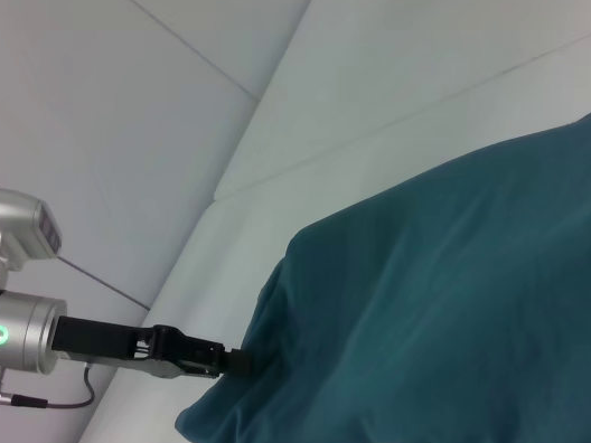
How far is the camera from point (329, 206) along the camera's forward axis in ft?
2.22

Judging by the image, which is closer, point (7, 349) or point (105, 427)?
point (7, 349)

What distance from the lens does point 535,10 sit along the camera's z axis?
57.1 cm

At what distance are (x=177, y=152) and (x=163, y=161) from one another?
0.088ft

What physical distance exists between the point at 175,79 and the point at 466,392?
0.81 meters

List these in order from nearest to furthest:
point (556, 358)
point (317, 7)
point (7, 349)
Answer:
1. point (556, 358)
2. point (7, 349)
3. point (317, 7)

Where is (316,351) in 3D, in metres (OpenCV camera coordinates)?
(0.016, 0.098, 0.507)

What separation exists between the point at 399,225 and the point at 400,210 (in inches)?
0.46

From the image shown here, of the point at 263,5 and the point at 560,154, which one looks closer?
the point at 560,154

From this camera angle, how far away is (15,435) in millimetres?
878

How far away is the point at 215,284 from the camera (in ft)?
2.68

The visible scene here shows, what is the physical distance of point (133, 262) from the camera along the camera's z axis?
989 mm

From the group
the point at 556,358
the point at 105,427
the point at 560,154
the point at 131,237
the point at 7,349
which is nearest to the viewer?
the point at 556,358

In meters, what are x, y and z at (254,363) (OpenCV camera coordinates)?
(-0.033, 0.115, 0.548)

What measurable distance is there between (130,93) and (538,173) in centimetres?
73.3

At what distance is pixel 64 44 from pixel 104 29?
0.216 ft

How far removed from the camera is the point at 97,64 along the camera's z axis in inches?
39.37

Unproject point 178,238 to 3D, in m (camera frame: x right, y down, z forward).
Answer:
(-0.177, 0.026, 1.028)

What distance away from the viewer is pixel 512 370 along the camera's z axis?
0.35 m

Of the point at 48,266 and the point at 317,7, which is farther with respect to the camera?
the point at 317,7

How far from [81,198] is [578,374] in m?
0.78

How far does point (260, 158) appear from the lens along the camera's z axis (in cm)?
95.0

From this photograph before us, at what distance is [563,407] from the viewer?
316 millimetres
